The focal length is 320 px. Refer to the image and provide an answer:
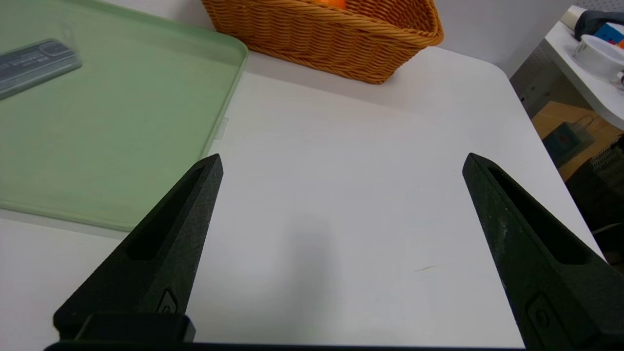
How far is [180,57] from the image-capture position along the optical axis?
35.2cm

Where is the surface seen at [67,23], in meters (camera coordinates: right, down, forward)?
(-0.269, -0.169, 0.342)

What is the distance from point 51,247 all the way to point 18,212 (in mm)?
38

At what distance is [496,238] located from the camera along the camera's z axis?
0.317 ft

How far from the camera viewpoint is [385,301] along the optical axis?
9.27 inches

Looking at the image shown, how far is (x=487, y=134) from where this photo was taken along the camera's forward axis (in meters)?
0.404

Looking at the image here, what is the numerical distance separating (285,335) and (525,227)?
169 millimetres

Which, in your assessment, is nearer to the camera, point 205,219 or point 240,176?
point 205,219

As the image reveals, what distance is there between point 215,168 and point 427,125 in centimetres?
32.8

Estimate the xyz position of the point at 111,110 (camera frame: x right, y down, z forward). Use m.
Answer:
(-0.183, -0.060, 0.283)

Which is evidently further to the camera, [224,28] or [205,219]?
[224,28]

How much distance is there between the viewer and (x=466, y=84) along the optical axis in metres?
0.475

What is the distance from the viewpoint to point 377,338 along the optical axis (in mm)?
218

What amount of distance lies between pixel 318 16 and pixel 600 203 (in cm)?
143.0

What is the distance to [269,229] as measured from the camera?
0.821 feet

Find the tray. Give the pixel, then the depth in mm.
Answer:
(122, 121), 278 mm

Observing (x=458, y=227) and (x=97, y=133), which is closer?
(x=97, y=133)

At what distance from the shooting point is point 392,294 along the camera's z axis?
0.240 metres
